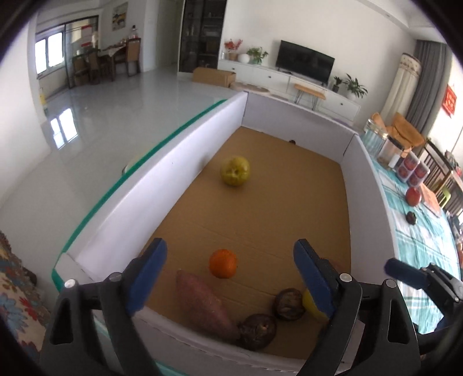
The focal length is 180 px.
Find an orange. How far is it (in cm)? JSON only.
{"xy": [223, 263], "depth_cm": 17.0}
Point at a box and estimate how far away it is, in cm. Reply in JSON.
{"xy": [174, 179], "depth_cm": 22.0}
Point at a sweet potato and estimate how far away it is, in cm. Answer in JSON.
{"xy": [202, 307], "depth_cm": 14.0}
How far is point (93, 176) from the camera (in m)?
1.025
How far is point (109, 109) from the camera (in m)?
1.711
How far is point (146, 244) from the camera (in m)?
0.199
